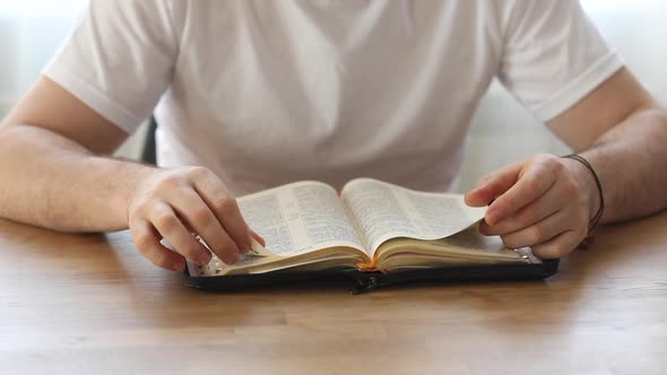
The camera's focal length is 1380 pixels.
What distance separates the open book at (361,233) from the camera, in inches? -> Somewhere near 42.6 inches.
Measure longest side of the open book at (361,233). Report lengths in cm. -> 27.0 centimeters, roughly.
